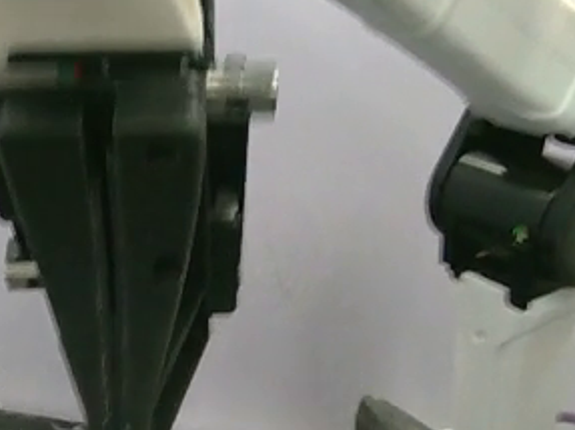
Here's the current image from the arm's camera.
(1) Could you work out the distance between point (565,235) and point (509,167)? Report lengths in inches. Just the number.
Solution: 1.9
(2) Could you work out the distance between point (1,247) and point (495,301)? Report lengths in inches. Just the number.
Solution: 22.5
(3) Could you work out the distance between point (305,229) and point (515,37)? Report lengths in inches. Just the number.
Solution: 17.7
